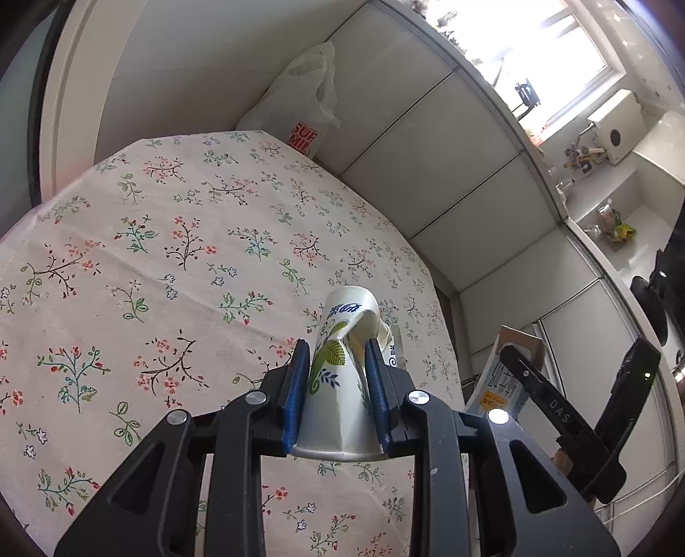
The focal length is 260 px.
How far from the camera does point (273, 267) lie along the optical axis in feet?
0.892

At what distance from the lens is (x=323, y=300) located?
0.296 m

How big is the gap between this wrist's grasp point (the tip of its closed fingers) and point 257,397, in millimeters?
60

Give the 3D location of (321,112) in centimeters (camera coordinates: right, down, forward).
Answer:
(-4.7, -51.9, 68.1)

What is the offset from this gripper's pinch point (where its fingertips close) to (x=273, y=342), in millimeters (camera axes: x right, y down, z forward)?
(-56, 17, 94)

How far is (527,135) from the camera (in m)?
0.695

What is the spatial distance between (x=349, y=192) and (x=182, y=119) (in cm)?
42.2

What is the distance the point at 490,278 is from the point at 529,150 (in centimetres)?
63.1

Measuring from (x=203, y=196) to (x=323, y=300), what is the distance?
18.0 cm

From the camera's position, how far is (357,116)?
814 mm

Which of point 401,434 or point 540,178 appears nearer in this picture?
point 401,434

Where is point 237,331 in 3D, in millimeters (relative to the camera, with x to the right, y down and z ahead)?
(-82, 39, 206)

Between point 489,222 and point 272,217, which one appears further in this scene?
point 489,222

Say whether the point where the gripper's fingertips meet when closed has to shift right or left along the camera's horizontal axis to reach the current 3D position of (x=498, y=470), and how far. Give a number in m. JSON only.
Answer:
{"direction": "right", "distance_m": 0.042}

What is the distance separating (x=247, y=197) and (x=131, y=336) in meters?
0.218

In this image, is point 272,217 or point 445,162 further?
point 445,162

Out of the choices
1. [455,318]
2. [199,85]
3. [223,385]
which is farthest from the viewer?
[455,318]

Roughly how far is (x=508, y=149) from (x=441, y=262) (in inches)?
23.88

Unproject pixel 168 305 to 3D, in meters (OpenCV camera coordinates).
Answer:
(-0.130, 0.016, 0.173)

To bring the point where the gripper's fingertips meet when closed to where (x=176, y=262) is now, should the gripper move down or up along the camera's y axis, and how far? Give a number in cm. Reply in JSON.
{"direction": "up", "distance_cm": 5.3}

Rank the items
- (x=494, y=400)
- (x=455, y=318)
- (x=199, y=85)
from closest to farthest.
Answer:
(x=494, y=400)
(x=199, y=85)
(x=455, y=318)

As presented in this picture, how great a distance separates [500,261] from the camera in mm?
1079

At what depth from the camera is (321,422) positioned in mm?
78

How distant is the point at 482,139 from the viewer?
76.9cm

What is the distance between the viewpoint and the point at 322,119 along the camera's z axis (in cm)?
70.0

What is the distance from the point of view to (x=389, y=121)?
808mm

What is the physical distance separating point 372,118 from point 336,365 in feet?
3.149
